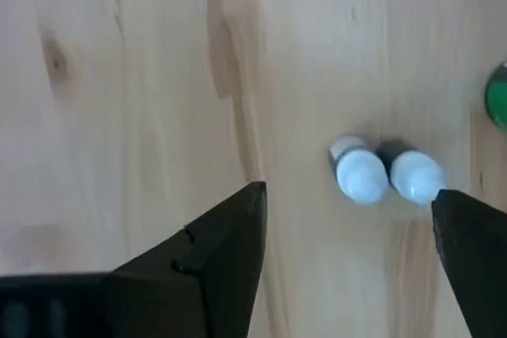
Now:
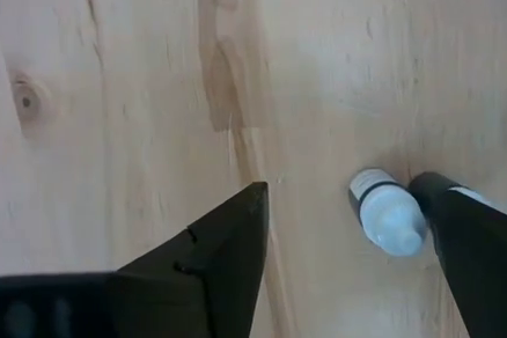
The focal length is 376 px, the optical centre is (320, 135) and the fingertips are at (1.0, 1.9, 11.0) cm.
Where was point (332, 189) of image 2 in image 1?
[315, 149]
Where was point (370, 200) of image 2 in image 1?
[345, 161]
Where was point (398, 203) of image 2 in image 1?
[368, 163]
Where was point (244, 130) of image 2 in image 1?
[243, 96]
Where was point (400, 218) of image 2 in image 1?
[368, 175]
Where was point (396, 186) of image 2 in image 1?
[367, 151]
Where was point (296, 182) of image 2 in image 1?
[285, 143]
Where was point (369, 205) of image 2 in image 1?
[344, 164]
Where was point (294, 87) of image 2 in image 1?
[287, 63]
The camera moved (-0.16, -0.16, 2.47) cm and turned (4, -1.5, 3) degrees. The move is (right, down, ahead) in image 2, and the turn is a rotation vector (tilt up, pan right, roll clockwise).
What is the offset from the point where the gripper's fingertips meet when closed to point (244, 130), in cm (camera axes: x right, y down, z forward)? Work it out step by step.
In image 1: (243, 96)
Lens distortion: small
Without the rotation = (243, 96) rotated by (-4, 1.5, -3) degrees = (252, 126)
Shift in x = 252 - 244 = 8 px, too small to triangulate
Estimated depth ≈ 13.5 cm
Right of the camera = (x - centre x) · depth / focal length = (244 - 320) · 13.5 / 376 = -2.7 cm
Down from the camera = (y - centre y) · depth / focal length = (130 - 135) · 13.5 / 376 = -0.2 cm
Offset = (right, down, depth) - fingertips = (-2.7, -0.2, 13.5) - (1.0, 1.9, 11.0) = (-3.7, -2.1, 2.5) cm
If I closed now, would that point be between the fingertips? no
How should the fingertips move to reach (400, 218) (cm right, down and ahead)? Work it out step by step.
In image 1: (368, 175)
Lens distortion: small
Without the rotation = (368, 175) rotated by (-4, 1.5, -3) degrees = (381, 199)
Shift in x = 381 - 400 = -19 px
Pixels from centre = 381 - 320 = 61 px
Depth = (focal length · move right - pixels from centre · move ahead) / shift = (376 · (-0.16) - 61 · 2.47) / (-19) = (-60.16 - 150.67) / (-19) = -210.83 / (-19) = 11.1 cm
Right of the camera = (x - centre x) · depth / focal length = (400 - 320) · 11.1 / 376 = 2.4 cm
Down from the camera = (y - centre y) · depth / focal length = (218 - 135) · 11.1 / 376 = 2.5 cm
Offset = (right, down, depth) - fingertips = (2.4, 2.5, 11.1) - (1.0, 1.9, 11.0) = (1.4, 0.6, 0.1) cm
If I closed now, would that point be between the fingertips? yes
